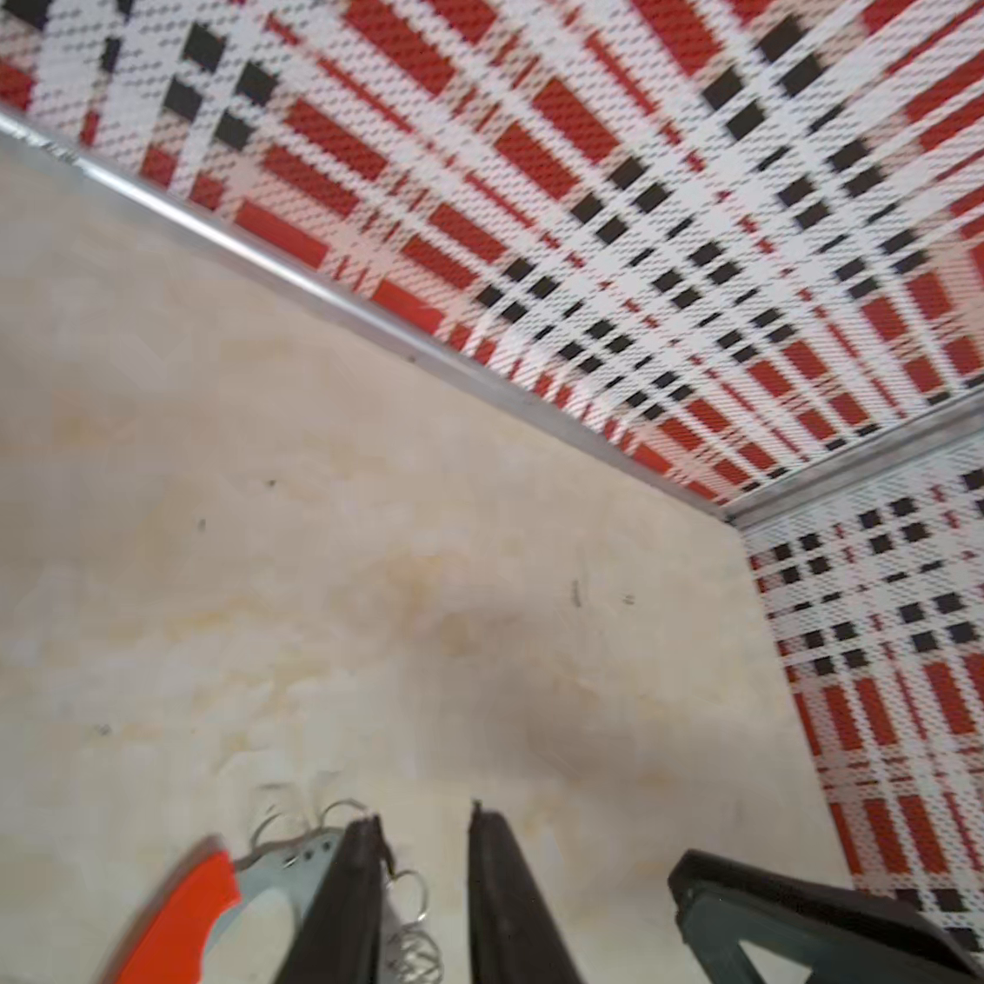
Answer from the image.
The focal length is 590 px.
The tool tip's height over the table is 18.1 centimeters.
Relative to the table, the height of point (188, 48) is 6.0 centimeters.
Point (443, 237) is 5.1 centimeters above the table.
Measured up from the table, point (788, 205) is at 22.5 centimeters.
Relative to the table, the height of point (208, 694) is 0.0 centimeters.
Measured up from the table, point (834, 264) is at 22.6 centimeters.
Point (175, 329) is 0.0 centimeters above the table.
